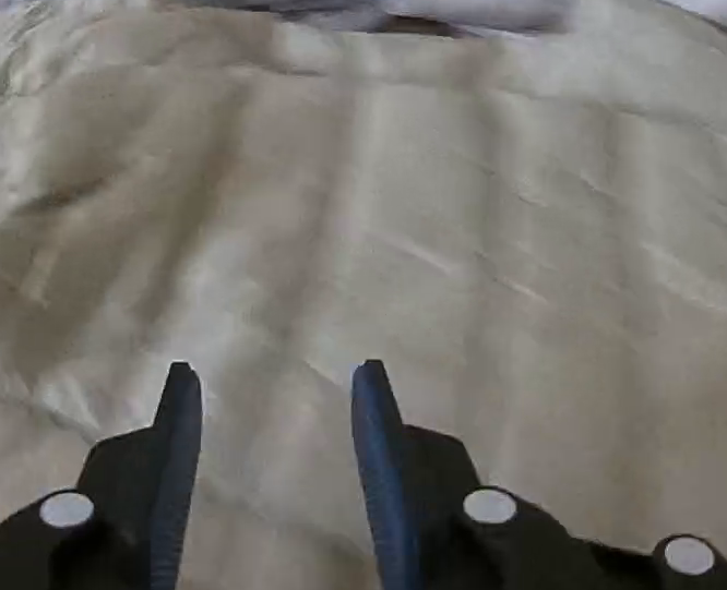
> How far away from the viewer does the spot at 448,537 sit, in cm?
7.8 centimetres
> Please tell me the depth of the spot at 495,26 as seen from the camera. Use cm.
27.2 centimetres
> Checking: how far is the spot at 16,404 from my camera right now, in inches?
6.6 inches
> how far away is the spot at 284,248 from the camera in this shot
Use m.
0.199 metres
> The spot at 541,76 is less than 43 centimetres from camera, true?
yes
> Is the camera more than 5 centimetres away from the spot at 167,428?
yes
